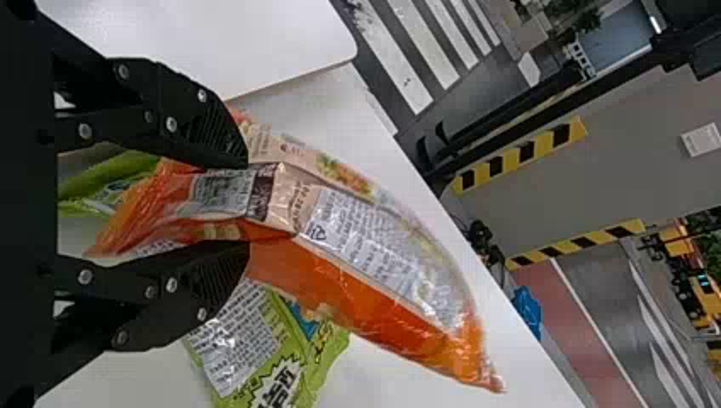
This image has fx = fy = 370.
From the camera, how far is the surface at (x=533, y=143)? No need to be exact.

2.0 m.

Tell me which of the surface at (x=665, y=361) and the surface at (x=602, y=45) sits nearer to the lens.

The surface at (x=665, y=361).

I'd like to know which is nearer the camera: the surface at (x=584, y=310) or the surface at (x=562, y=228).

The surface at (x=562, y=228).

So how far is the surface at (x=425, y=60) from the surface at (x=533, y=143)? No need to be exact.

1.3 m.

Along the viewing direction, how far away is the surface at (x=425, y=60)? No need to be exact.

2.9 m.

